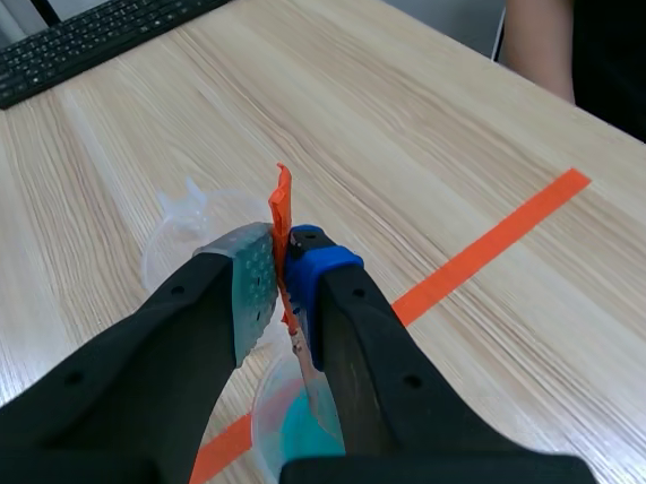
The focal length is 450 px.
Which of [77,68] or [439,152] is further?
[77,68]

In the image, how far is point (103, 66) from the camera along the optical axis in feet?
1.903

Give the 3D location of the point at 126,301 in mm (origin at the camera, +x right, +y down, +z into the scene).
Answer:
(-168, 51, 377)

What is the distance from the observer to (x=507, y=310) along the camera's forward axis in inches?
12.54

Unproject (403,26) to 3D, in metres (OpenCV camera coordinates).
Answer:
(0.097, -0.260, 0.524)

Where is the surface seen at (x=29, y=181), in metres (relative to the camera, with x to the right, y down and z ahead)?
(-0.322, -0.066, 0.480)

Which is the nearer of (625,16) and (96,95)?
(625,16)

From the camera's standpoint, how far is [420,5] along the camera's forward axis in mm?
780

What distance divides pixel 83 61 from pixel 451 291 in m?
0.551

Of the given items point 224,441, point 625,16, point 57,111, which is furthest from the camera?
point 57,111

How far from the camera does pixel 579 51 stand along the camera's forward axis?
0.520 metres

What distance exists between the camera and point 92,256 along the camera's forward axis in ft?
1.343

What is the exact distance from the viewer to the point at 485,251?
1.136ft

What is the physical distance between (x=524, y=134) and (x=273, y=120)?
0.821 feet

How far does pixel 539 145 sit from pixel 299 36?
319mm

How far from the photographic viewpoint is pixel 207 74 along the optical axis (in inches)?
21.01

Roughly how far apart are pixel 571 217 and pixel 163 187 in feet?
1.222

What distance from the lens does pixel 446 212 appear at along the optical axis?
372 millimetres

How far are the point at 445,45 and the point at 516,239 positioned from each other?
26.5 centimetres

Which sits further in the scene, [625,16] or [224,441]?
[625,16]

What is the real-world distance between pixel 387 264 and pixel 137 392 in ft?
0.975

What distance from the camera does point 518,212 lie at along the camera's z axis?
1.183 ft

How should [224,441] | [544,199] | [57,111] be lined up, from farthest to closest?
[57,111] → [544,199] → [224,441]
